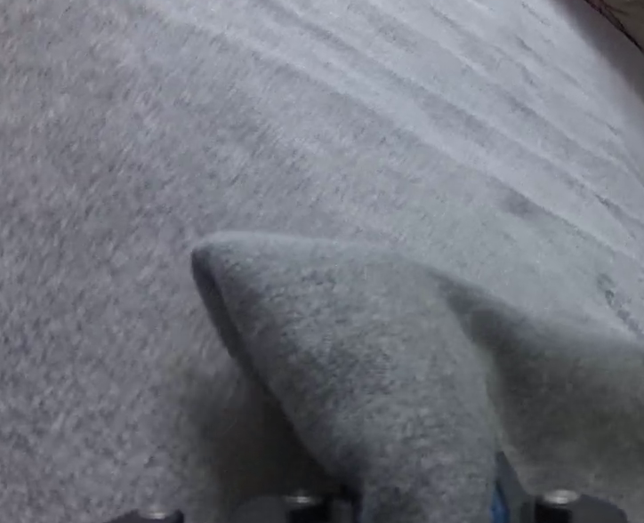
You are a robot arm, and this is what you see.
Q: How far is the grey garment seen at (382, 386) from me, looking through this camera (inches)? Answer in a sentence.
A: In camera coordinates, the grey garment seen at (382, 386) has a depth of 5.4 in.
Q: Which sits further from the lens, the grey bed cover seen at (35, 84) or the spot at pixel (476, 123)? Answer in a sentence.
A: As for the spot at pixel (476, 123) and the grey bed cover seen at (35, 84), the farther away is the spot at pixel (476, 123).
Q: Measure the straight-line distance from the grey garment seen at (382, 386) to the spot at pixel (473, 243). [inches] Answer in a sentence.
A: The Euclidean distance from the grey garment seen at (382, 386) to the spot at pixel (473, 243) measures 6.2 in.
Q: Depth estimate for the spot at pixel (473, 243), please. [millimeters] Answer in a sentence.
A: The spot at pixel (473, 243) sits 283 mm from the camera.
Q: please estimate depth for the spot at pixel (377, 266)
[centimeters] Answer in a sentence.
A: The spot at pixel (377, 266) appears at a camera distance of 16.1 cm.
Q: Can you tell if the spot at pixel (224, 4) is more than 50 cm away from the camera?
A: No.
